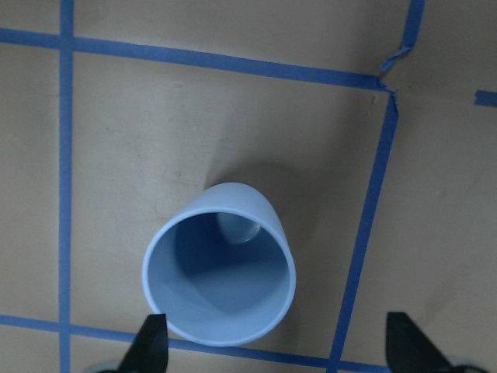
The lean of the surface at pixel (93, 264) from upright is 90°.
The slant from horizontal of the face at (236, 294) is 84°.
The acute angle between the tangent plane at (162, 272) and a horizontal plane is 87°.
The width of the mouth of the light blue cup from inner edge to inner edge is 7 centimeters.
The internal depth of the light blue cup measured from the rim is 10 centimeters.
